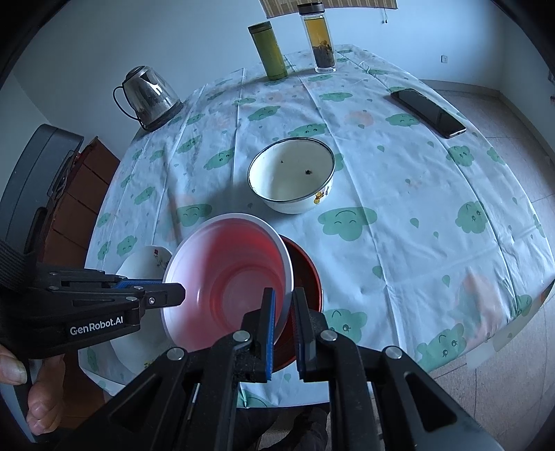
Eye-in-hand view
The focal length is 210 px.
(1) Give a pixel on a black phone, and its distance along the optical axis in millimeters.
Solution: column 428, row 113, 277mm
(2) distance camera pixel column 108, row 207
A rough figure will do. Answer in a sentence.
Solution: Pixel column 108, row 207 is at a depth of 456mm.
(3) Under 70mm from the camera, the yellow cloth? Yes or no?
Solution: I can't tell, because I don't see any yellow cloth.
